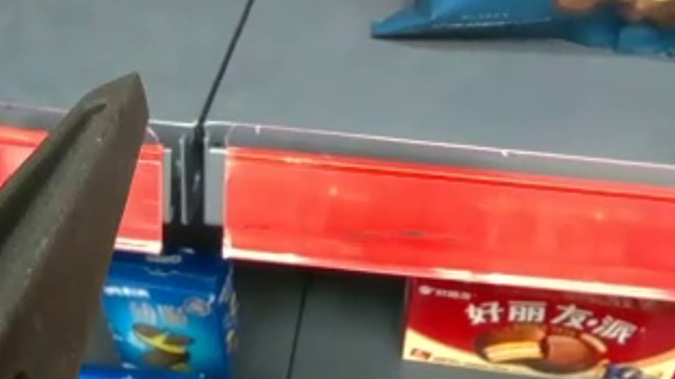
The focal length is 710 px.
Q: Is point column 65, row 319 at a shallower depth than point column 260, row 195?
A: Yes.
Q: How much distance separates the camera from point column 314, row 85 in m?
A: ~0.282 metres.
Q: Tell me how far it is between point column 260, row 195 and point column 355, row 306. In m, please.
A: ~0.472 metres.
